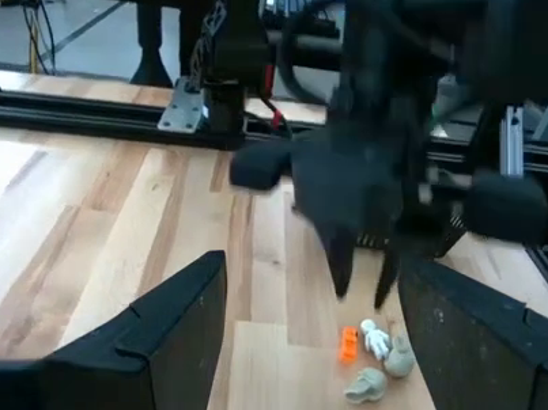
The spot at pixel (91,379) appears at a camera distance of 0.043 metres.
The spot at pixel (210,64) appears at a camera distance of 0.511 metres.
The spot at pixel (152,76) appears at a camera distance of 2.683 metres.
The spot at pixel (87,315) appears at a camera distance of 0.355 metres.
